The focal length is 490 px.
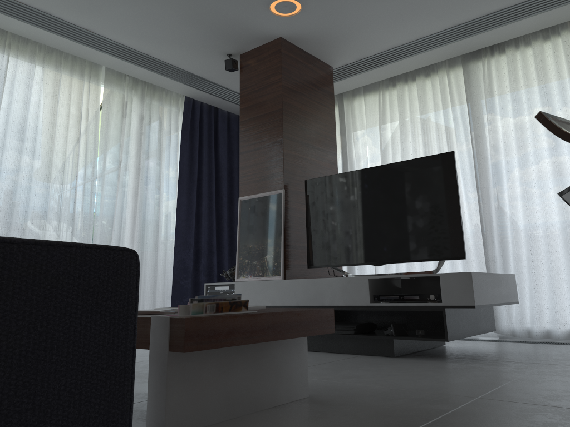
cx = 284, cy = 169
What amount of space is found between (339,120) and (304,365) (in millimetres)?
3823

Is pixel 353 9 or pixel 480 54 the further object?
pixel 480 54

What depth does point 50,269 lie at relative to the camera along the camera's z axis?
81cm

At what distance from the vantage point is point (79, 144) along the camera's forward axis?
438 centimetres

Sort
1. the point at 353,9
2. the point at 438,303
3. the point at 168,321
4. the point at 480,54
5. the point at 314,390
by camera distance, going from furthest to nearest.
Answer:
1. the point at 480,54
2. the point at 353,9
3. the point at 438,303
4. the point at 314,390
5. the point at 168,321

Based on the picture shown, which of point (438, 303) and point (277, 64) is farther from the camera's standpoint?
point (277, 64)

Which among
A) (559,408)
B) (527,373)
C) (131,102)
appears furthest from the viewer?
(131,102)

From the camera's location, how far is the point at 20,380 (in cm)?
74

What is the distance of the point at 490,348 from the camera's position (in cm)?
343

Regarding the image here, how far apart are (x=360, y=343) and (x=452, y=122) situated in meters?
2.45

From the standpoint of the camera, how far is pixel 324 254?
12.2ft

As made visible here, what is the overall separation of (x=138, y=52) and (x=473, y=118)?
3123 millimetres

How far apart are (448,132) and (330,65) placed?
1.30 m

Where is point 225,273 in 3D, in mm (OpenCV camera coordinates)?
(-541, 943, 4447)

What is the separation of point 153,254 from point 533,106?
147 inches

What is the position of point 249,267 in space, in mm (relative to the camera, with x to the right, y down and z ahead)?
(-289, 784, 3952)

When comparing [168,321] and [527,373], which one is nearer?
[168,321]

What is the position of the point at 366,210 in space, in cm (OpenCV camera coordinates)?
(59, 30, 357)

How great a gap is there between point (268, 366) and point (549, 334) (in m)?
3.01

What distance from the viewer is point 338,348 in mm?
3346

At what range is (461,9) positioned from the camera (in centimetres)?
388

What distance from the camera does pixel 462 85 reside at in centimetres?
469

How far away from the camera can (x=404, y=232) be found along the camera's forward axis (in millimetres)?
3347
